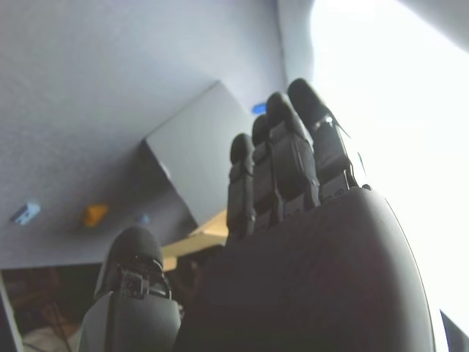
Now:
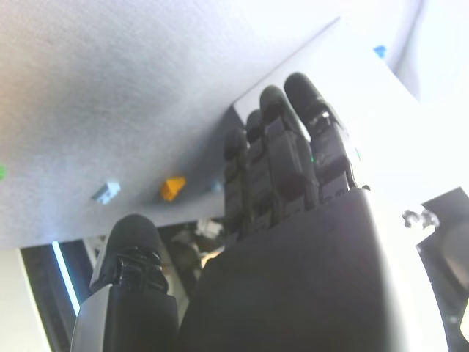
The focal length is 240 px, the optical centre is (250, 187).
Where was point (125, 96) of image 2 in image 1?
[47, 126]
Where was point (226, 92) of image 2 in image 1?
[136, 129]
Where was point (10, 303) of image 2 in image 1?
out of view
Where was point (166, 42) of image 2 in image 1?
[80, 90]
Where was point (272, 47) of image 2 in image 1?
[169, 99]
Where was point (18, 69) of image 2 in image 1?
out of view
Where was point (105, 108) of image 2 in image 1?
[29, 134]
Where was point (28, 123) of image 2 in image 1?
out of view
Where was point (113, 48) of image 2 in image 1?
[39, 92]
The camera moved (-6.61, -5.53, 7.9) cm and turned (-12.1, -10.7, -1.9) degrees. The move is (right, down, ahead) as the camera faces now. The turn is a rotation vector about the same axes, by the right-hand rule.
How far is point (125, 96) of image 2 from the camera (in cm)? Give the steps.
Match in image 1: (47, 126)
Lens distortion: small
Corrected for the turn = (47, 126) rotated by (12.1, 10.7, 1.9) degrees = (105, 74)
Parallax in y = 74 − 96 = -22 px
Pixels from centre = 74 − 187 = -113 px
Depth = (focal length × move down − pixels from centre × move ahead) / parallax = (240 × (-5.53) − (-113) × 7.9) / (-22) = (-1327.2 − (-892.7)) / (-22) = -434.5 / (-22) = 19.8 cm
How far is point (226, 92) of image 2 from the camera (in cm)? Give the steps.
Match in image 1: (136, 129)
Lens distortion: small
Corrected for the turn = (136, 129) rotated by (12.1, 10.7, 1.9) degrees = (184, 75)
Parallax in x = 184 − 226 = -42 px
Pixels from centre = 184 − 250 = -66 px
Depth = (focal length × move right − pixels from centre × move ahead) / parallax = (240 × (-6.61) − (-66) × 7.9) / (-42) = (-1586.4 − (-521.4)) / (-42) = -1065 / (-42) = 25.4 cm
